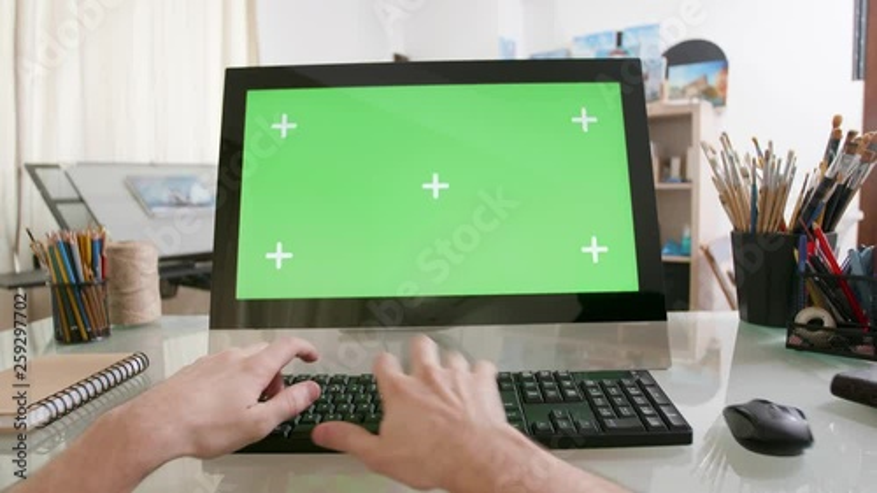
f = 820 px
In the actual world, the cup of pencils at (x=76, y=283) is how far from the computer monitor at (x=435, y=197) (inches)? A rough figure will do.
20 in
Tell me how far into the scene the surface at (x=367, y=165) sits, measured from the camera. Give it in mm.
959 mm
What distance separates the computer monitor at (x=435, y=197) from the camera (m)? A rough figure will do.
0.96 m
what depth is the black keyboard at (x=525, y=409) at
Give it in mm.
768 mm
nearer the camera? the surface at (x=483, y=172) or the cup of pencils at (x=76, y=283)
The surface at (x=483, y=172)
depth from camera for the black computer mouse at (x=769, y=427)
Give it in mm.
734 mm
